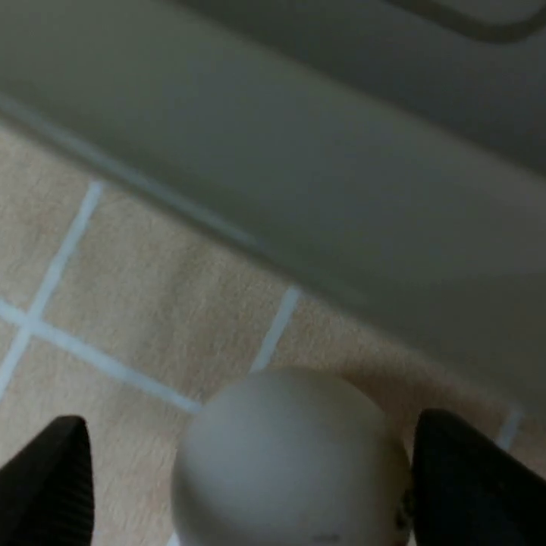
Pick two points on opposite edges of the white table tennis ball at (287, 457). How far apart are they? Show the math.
True size ≈ 3.6 cm
Endpoints: (177, 457), (406, 457)
Size in pixels = 406 − 177 = 229 px
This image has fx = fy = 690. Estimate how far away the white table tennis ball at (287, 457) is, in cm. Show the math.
Distance = focal length × true size ÷ size in pixels = 690 × 3.6 ÷ 229 = 10.8 cm
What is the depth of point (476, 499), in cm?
9.0
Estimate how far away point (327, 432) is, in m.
0.10
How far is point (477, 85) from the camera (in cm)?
13.1
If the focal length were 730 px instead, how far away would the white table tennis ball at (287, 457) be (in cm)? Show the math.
Distance = focal length × true size ÷ size in pixels = 730 × 3.6 ÷ 229 = 11.5 cm
